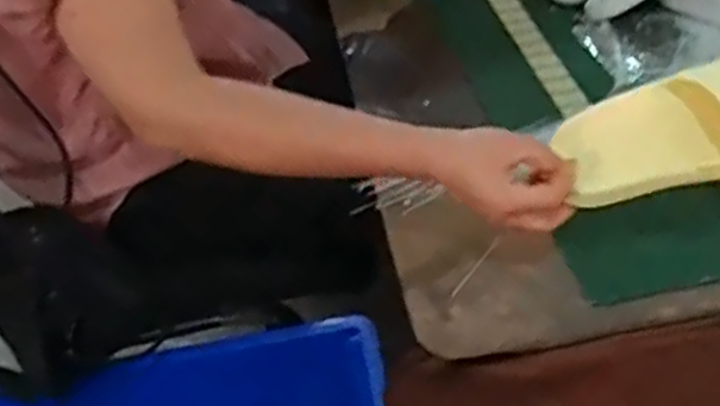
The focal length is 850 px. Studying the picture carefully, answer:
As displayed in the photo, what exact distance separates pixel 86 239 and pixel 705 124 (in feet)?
2.179

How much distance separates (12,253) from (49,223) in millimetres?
49

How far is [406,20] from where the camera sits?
1.262 metres

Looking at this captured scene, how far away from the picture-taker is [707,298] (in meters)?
0.750

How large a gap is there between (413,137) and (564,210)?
0.145 meters

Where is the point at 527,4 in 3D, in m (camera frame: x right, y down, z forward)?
(0.249, -0.290, 1.254)

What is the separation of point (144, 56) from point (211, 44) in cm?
11.3

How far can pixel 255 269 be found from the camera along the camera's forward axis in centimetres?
106.3

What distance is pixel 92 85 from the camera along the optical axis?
86.9 cm

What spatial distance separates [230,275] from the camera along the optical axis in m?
1.059

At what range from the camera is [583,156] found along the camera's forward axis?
2.330ft

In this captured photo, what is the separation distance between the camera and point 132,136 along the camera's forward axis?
3.125 ft

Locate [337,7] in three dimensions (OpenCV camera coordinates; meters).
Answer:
(-0.027, -0.284, 1.301)

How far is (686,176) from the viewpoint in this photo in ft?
2.229

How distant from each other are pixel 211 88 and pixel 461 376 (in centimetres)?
42.6

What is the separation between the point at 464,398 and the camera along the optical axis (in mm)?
663

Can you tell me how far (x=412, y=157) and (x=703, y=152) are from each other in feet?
0.809

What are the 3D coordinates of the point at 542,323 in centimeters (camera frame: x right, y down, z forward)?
(16.4, 10.7, 74.0)
